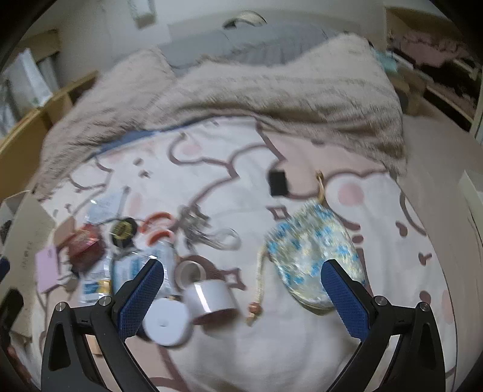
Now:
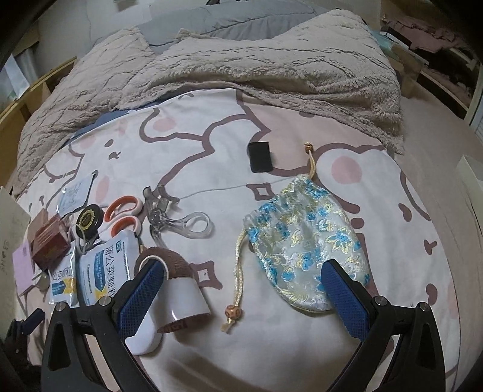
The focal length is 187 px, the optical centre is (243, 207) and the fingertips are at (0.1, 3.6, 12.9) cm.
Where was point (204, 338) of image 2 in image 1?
[229, 330]
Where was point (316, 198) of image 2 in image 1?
[323, 219]
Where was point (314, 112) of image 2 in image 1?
[324, 141]
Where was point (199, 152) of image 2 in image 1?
[225, 177]
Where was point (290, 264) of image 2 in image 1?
[301, 271]
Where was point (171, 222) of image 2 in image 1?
[203, 235]
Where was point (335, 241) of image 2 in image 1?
[337, 253]
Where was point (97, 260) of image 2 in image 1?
[134, 265]
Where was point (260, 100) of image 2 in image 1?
[277, 130]
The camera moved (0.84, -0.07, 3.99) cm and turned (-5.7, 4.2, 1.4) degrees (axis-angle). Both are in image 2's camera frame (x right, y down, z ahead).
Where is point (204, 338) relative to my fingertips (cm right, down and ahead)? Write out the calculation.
In image 1: (229, 330)
Lens distortion: too large to triangulate
Depth by eye ≈ 11.6 cm
Right of the camera ≈ -3.0 cm
Down from the camera ≈ 10.1 cm
Offset = (right, down, depth) - fingertips = (-3.0, 10.1, 11.6) - (0.1, 3.6, 12.9) = (-3.1, 6.5, -1.3) cm
Would the fingertips close on that exact spot? no
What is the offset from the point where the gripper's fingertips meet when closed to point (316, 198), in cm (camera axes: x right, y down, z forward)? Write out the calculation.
In image 1: (323, 219)
Lens distortion: small
With the camera's turn undone = (323, 219) rotated by (5.7, -4.2, -1.4) degrees = (307, 199)
Parallax in x = 307 - 316 = -9 px, too small to triangulate
Depth by eye ≈ 15.8 cm
Right of the camera ≈ 6.6 cm
Down from the camera ≈ -0.8 cm
Offset = (right, down, depth) - fingertips = (6.6, -0.8, 15.8) - (0.1, 3.6, 12.9) = (6.5, -4.4, 2.9) cm
Would the fingertips close on that exact spot? no
